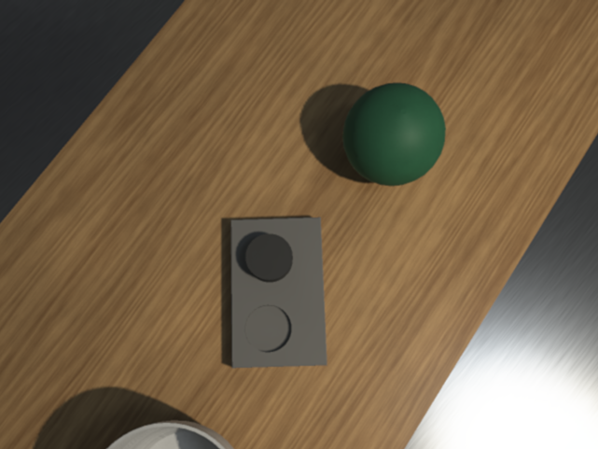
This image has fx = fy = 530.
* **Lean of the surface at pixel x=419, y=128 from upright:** 66°
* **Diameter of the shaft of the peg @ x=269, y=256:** 3.1 cm
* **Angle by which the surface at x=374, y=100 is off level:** 37°
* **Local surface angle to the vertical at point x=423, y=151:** 41°
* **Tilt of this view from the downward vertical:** 15°
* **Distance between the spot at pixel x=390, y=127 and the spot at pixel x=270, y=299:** 13.3 cm
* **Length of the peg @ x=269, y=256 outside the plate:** 1.1 cm
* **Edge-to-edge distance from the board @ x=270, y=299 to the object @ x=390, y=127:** 3.9 cm
